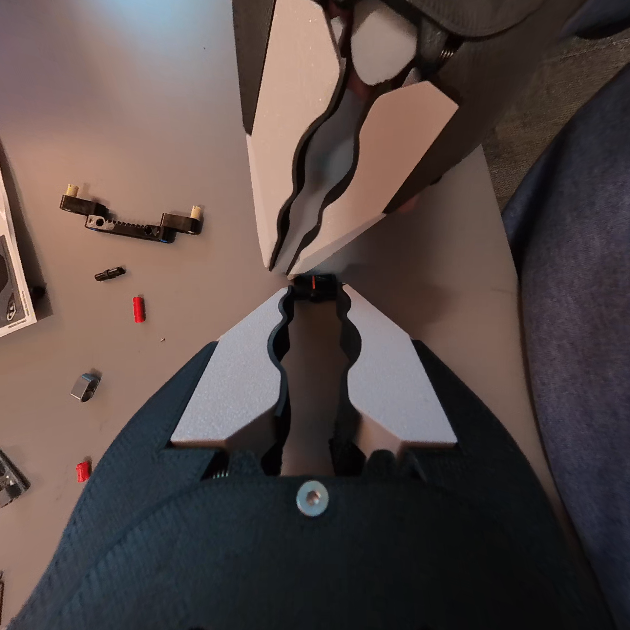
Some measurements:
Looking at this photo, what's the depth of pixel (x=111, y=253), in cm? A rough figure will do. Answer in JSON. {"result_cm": 17}
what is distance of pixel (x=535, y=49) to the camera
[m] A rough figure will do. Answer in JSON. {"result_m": 0.07}
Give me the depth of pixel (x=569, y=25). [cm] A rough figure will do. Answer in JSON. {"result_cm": 14}
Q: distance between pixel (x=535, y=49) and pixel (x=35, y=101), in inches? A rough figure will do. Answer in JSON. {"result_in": 11}
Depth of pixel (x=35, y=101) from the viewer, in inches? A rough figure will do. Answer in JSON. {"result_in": 7}
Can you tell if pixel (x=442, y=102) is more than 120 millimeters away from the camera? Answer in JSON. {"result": false}
